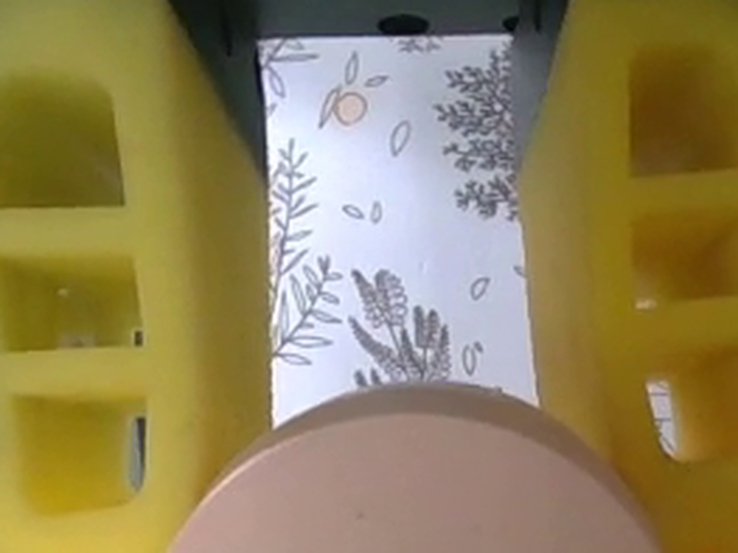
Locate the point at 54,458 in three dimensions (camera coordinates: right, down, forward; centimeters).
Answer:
(-2.5, 1.5, 9.3)

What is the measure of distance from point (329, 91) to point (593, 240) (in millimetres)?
184

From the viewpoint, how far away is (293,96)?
0.27 metres

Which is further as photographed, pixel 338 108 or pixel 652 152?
pixel 338 108

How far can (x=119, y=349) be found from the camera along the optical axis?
8.9 cm

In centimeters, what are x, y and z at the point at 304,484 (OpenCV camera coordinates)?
(-0.4, 1.5, 7.8)

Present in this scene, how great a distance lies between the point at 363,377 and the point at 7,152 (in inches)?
6.26

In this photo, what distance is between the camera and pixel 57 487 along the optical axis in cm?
9.3

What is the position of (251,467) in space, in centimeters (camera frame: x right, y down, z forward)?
(-0.8, 1.3, 7.9)

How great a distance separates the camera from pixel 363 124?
26.0cm

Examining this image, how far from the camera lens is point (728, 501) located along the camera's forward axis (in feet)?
0.29

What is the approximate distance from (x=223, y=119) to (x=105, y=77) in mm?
19

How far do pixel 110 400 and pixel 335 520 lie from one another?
0.02 meters

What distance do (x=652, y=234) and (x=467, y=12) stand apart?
2.19 inches

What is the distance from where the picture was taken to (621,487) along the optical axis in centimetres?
8.2

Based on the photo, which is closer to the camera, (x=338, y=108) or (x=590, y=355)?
(x=590, y=355)

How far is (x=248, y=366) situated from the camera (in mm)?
104

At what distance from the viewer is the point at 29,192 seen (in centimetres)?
9.3

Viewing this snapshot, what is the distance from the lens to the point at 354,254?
0.829 ft

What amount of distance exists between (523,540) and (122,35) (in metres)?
0.05
